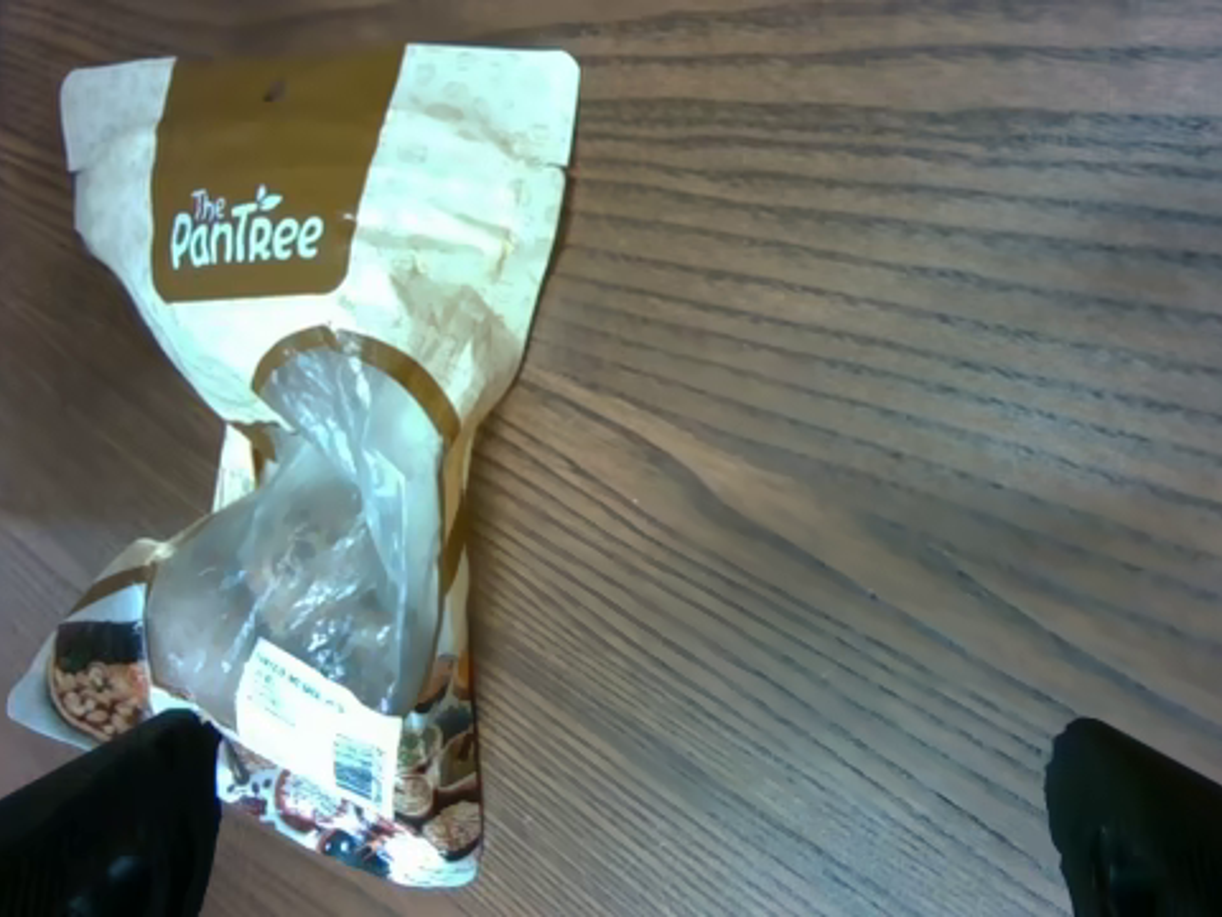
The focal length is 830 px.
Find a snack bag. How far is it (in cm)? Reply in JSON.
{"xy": [319, 194], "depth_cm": 19.1}
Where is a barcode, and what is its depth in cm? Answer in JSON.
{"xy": [360, 755], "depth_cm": 21.3}
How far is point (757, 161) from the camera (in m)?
0.17
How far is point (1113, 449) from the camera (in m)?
0.14
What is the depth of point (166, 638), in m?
0.24
